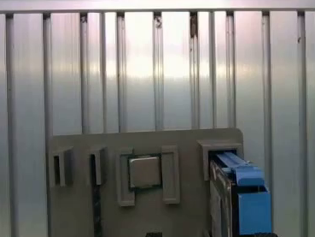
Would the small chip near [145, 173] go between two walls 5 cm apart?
Yes
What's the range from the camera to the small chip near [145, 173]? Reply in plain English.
The estimated depth of the small chip near [145, 173] from the camera is 35.3 cm.
